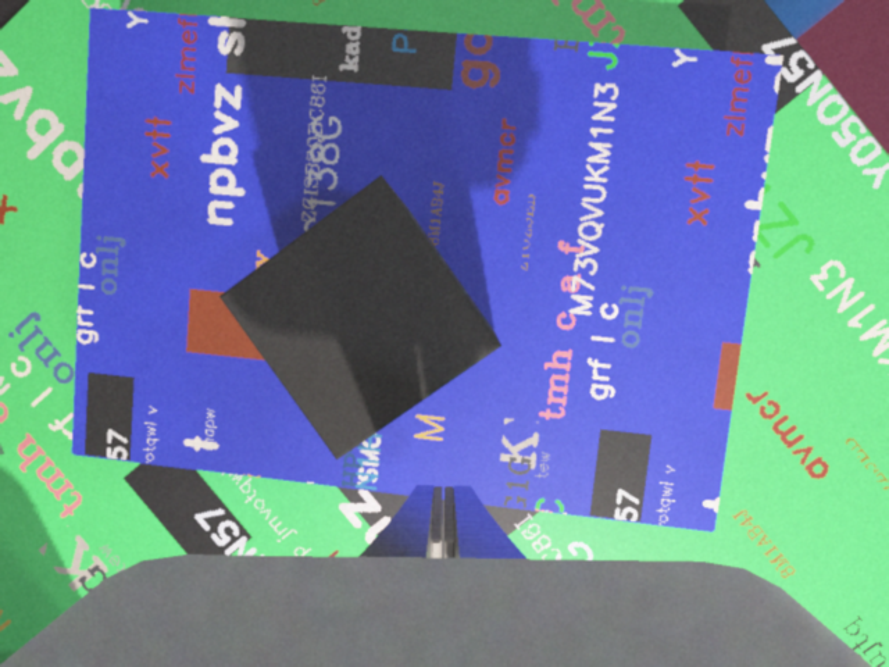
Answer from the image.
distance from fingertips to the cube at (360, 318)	6 cm
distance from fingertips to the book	10 cm
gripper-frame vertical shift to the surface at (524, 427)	up 1 cm
